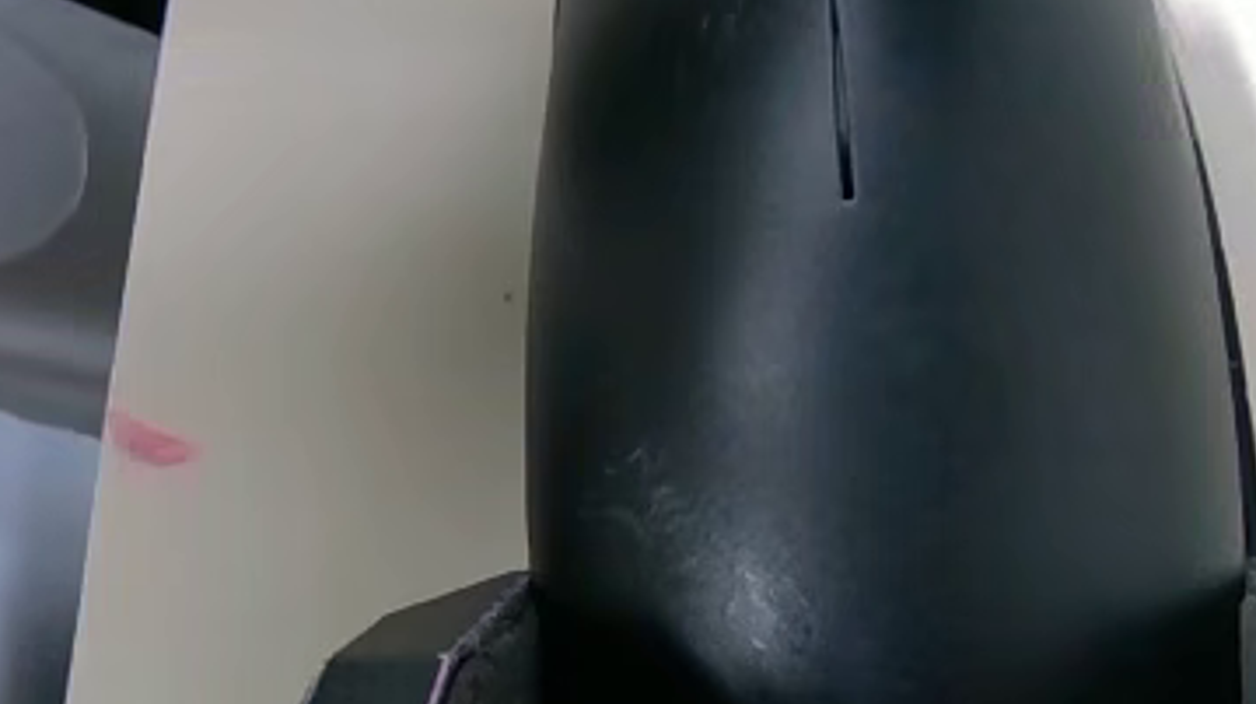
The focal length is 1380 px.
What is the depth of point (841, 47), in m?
0.10
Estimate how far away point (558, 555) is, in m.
0.10
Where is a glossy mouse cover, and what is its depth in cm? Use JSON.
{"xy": [890, 460], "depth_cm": 8.9}
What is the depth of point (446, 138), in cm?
14.5
